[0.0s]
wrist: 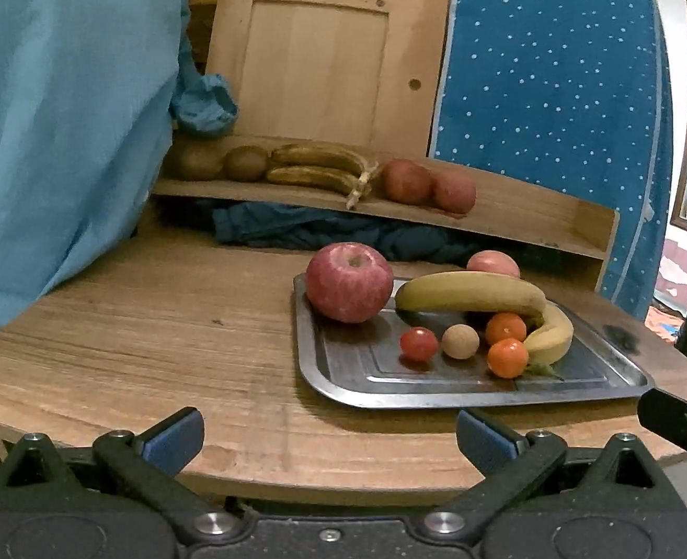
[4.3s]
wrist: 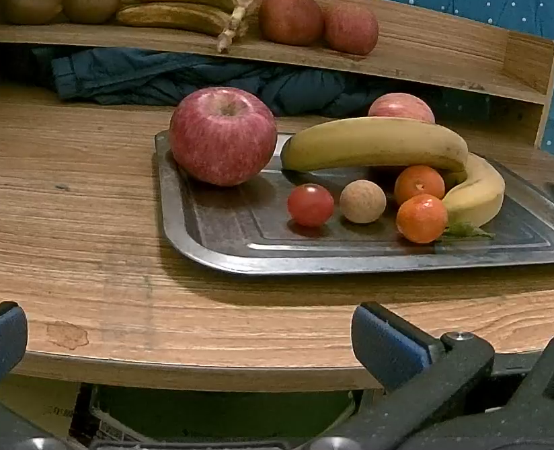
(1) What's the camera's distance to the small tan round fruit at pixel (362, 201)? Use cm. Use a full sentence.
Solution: The small tan round fruit at pixel (362, 201) appears at a camera distance of 28.9 centimetres.
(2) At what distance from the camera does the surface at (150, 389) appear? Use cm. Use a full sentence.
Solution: In camera coordinates, the surface at (150, 389) has a depth of 17.2 centimetres.
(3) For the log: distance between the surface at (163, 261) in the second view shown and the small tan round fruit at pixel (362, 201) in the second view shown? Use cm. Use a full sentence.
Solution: The 3D distance between the surface at (163, 261) in the second view shown and the small tan round fruit at pixel (362, 201) in the second view shown comes to 12.3 centimetres.
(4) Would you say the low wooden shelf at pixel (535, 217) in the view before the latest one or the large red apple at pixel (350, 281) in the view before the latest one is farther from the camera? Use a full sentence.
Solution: As for the low wooden shelf at pixel (535, 217) in the view before the latest one and the large red apple at pixel (350, 281) in the view before the latest one, the farther away is the low wooden shelf.
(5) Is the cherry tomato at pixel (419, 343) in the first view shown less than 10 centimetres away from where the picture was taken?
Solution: No
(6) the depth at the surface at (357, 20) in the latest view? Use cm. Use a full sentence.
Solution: The surface at (357, 20) in the latest view appears at a camera distance of 50.8 centimetres.
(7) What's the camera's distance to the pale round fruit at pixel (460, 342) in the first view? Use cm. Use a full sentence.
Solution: The distance between the lens and the pale round fruit at pixel (460, 342) in the first view is 26.7 centimetres.
